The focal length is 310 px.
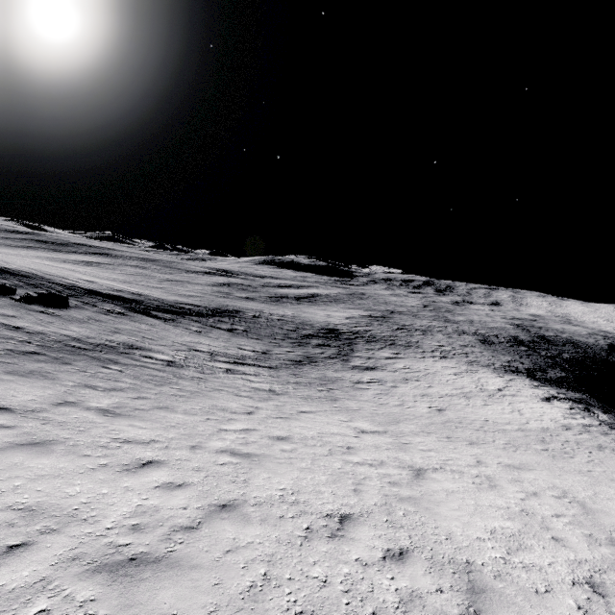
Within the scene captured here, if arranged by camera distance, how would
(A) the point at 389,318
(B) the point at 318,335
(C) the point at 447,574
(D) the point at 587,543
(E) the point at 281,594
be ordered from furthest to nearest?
(A) the point at 389,318
(B) the point at 318,335
(D) the point at 587,543
(C) the point at 447,574
(E) the point at 281,594

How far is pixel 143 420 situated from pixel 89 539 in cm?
504

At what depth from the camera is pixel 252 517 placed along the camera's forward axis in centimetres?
530

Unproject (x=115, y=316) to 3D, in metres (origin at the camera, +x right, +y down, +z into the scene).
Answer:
(-14.53, 0.69, 23.31)

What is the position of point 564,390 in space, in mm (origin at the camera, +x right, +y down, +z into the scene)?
(24072, 7784, 28797)

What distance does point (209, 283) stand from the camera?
64.9 meters

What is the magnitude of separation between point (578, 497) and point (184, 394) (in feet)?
43.2

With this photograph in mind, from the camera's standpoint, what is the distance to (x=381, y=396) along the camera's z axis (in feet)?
63.0

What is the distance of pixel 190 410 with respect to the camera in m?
10.6

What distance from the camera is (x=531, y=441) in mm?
13555

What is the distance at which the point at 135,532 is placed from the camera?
14.4 feet

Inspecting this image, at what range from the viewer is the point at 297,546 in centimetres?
479

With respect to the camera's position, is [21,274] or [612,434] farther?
[21,274]

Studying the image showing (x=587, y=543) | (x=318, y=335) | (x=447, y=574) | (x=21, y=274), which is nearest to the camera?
(x=447, y=574)

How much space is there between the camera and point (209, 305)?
132ft

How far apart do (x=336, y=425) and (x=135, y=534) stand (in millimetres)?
8932

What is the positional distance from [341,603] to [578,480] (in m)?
10.3

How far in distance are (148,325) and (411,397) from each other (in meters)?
20.1

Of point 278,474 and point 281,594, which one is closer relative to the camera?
point 281,594

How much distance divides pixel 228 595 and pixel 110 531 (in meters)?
1.94

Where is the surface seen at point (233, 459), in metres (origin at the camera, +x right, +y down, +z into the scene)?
(-1.79, 3.72, 7.50)

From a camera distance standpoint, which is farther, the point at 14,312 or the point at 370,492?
the point at 14,312

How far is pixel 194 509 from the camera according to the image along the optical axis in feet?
17.0
